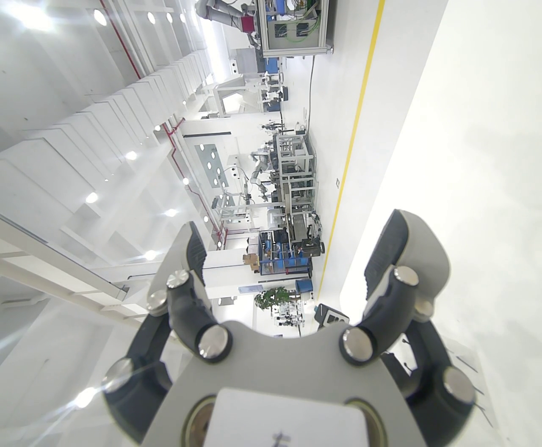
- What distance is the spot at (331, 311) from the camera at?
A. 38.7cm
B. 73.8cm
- A
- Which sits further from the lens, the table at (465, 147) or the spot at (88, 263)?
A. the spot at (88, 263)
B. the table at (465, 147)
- A
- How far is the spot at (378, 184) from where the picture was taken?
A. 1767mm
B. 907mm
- A
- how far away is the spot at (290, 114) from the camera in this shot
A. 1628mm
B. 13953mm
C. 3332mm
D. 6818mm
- D
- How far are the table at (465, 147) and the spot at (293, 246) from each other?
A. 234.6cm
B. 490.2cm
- B
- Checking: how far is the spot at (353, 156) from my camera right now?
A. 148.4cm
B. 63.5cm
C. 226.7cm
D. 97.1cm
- C
